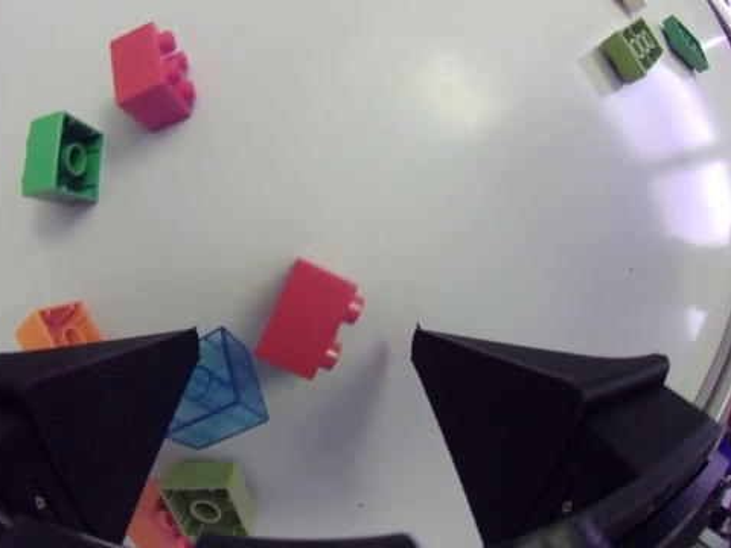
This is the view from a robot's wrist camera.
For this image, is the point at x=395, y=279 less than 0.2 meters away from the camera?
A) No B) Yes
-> B
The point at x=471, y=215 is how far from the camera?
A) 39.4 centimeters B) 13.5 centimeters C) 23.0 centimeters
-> B
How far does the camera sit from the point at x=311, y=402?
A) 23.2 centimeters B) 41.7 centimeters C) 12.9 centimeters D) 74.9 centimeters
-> C
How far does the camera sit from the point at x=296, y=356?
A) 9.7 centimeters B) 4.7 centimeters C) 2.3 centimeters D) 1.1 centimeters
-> A
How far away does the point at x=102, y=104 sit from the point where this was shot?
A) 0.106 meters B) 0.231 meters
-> A
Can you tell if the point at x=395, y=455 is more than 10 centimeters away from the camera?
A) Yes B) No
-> A
